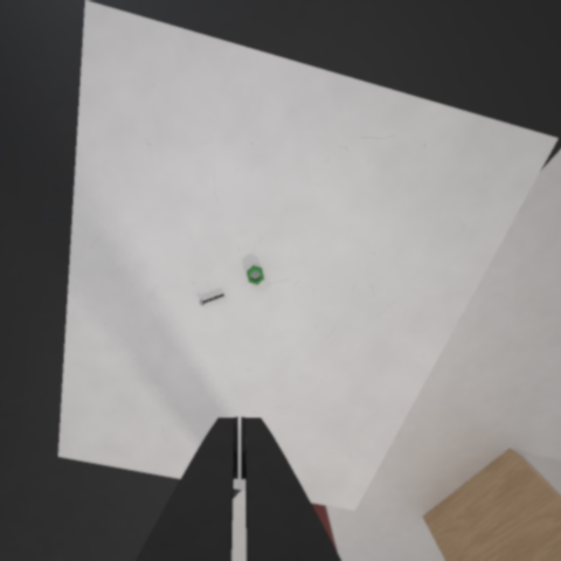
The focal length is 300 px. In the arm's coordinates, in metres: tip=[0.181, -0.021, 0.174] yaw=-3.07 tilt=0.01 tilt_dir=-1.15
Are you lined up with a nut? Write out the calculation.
Nut: at (255, 279)
Where the gripper would land: (241, 271)
Offset right in the picture ≈ 0.014 m
Offset up in the picture ≈ -0.007 m
Picture right, in the arm's axes = (cos(yaw), sin(yaw)) = (cos(-3.07), sin(-3.07)) = (-0.997, -0.072)
Picture up, in the arm's axes = (-sin(yaw), cos(yaw)) = (0.072, -0.997)
Move = offset right × picture right + offset up × picture up = 0.014 × (-0.997, -0.072) + (-0.007) × (0.072, -0.997) = (-0.014, 0.006) m
Target = tip + move = (0.181, -0.021) + (-0.014, 0.006) = (0.167, -0.015) m
Length of the move = √((-0.014)² + 0.006²) = 0.015 m
Lined up (within 0.02 m)? 0.015 < 0.02, so yes
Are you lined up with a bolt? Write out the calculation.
Bolt: at (210, 299)
Where the gripper would land: (241, 271)
Offset right in the picture ≈ -0.030 m
Offset up in the picture ≈ -0.028 m
Picture right, in the arm's axes = (cos(yaw), sin(yaw)) = (cos(-3.07), sin(-3.07)) = (-0.997, -0.072)
Picture up, in the arm's axes = (-sin(yaw), cos(yaw)) = (0.072, -0.997)
Move = offset right × picture right + offset up × picture up = -0.030 × (-0.997, -0.072) + (-0.028) × (0.072, -0.997) = (0.028, 0.030) m
Target = tip + move = (0.181, -0.021) + (0.028, 0.030) = (0.209, 0.009) m
Length of the move = √(0.028² + 0.030²) = 0.041 m
Lined up (within 0.02 m)? 0.041 ≥ 0.02, so no
